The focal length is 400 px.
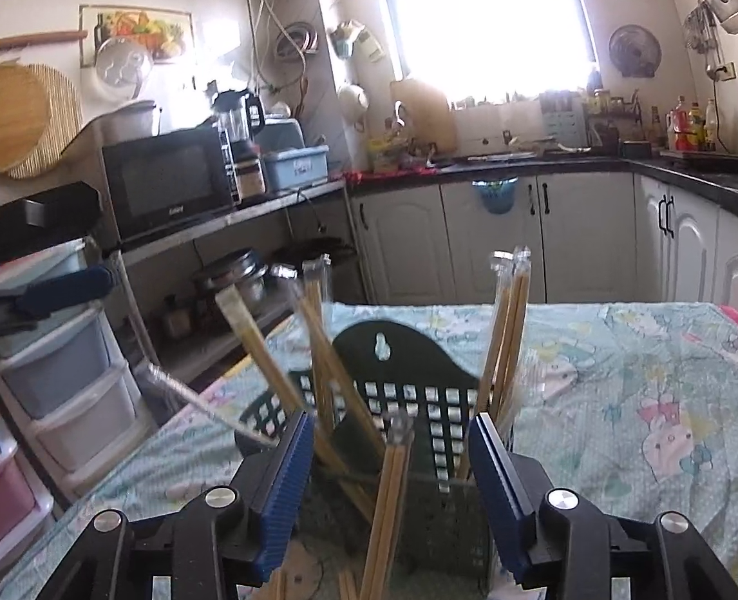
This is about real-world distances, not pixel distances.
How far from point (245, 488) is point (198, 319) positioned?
130.7cm

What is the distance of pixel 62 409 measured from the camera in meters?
0.675

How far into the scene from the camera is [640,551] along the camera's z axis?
0.175 ft

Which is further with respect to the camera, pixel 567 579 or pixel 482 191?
pixel 482 191

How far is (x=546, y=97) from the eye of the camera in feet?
5.660

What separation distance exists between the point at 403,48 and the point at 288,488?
8.039 ft

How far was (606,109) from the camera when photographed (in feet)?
5.071

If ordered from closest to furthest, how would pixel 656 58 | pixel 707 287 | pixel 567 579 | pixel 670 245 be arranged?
pixel 567 579 → pixel 707 287 → pixel 670 245 → pixel 656 58

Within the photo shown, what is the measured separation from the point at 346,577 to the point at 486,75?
228.1 cm

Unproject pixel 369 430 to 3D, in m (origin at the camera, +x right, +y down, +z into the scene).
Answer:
(0.000, 0.091, 0.266)

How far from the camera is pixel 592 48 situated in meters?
1.535

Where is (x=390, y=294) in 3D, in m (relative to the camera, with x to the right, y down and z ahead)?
(0.104, -0.025, 1.921)

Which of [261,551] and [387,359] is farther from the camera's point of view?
[387,359]

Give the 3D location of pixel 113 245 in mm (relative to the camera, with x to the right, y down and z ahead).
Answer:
(-643, -146, 836)

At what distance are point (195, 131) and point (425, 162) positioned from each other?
113.9cm

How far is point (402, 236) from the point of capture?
69.91 inches

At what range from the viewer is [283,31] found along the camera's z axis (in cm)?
165.4

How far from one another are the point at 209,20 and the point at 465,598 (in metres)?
2.101

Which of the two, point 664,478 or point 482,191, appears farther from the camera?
point 482,191

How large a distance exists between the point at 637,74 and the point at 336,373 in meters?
2.176

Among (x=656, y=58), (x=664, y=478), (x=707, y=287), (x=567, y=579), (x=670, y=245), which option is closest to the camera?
(x=567, y=579)

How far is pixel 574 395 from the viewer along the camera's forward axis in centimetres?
36.3

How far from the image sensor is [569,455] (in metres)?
0.290
